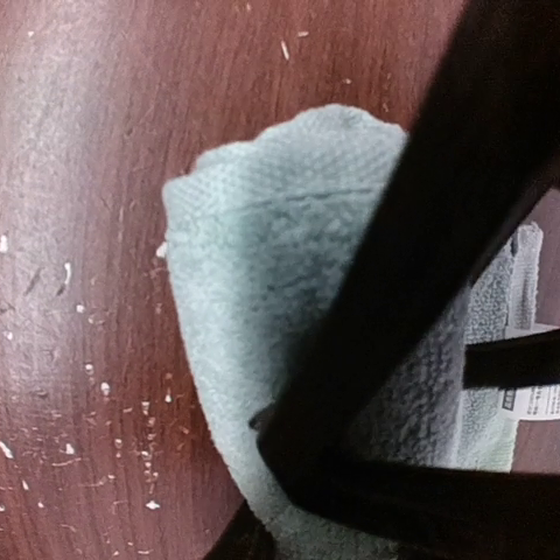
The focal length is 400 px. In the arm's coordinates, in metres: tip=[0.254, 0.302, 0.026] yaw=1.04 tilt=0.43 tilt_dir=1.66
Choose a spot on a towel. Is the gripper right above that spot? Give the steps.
Towel: at (266, 245)
Going straight down, the gripper lands at: (315, 456)
Error right in the picture ≈ -0.018 m
Error up in the picture ≈ 0.065 m
Picture right, in the arm's axes = (cos(yaw), sin(yaw)) = (cos(1.04), sin(1.04)) = (0.506, 0.862)
Picture up, in the arm's axes = (-sin(yaw), cos(yaw)) = (-0.862, 0.506)
Move = error right · picture right + error up · picture up = -0.018 · (0.506, 0.862) + 0.065 · (-0.862, 0.506) = (-0.065, 0.017) m
Target = tip + move = (0.254, 0.302) + (-0.065, 0.017) = (0.189, 0.319) m
Distance to move = √((-0.065)² + 0.017²) = 0.067 m
Lined up (within 0.02 m)? 0.067 ≥ 0.02, so no
